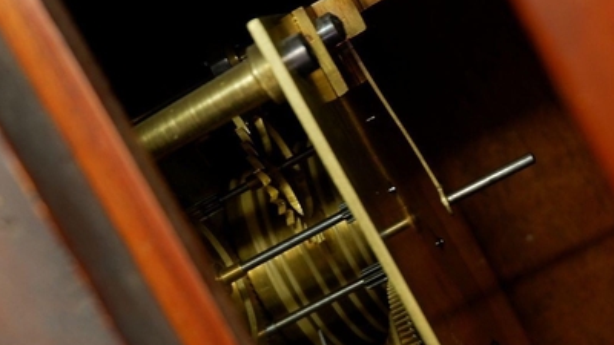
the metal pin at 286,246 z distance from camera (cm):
41.3
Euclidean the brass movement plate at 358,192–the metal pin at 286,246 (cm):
6.8
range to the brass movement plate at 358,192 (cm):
35.0
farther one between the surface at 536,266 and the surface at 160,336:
surface at 536,266
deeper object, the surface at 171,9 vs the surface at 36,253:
surface at 171,9
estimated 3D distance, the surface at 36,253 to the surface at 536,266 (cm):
24.8
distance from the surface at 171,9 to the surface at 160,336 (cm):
19.9
